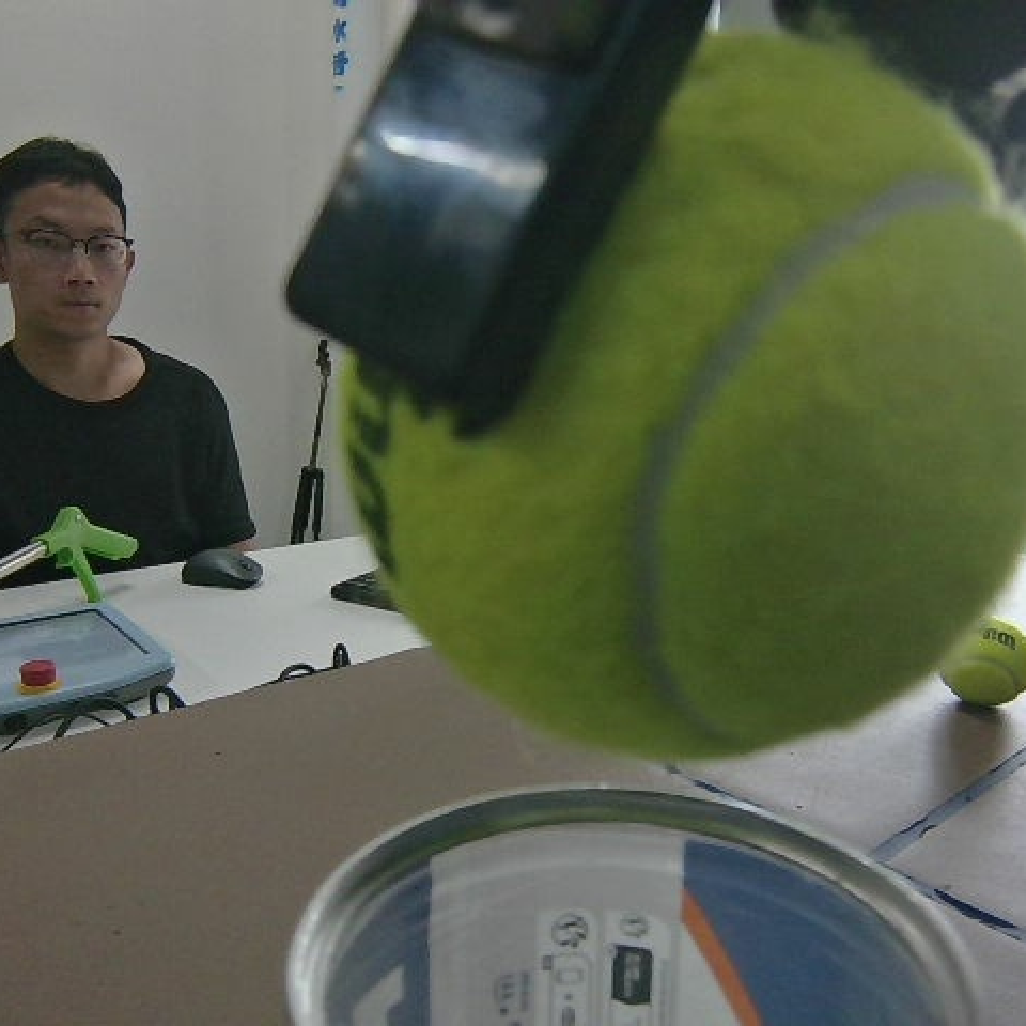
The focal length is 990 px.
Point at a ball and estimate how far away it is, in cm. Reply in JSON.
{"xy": [755, 490], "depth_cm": 13.7}
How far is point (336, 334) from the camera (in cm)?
14.1
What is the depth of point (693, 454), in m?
0.135
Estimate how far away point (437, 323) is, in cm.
13.3
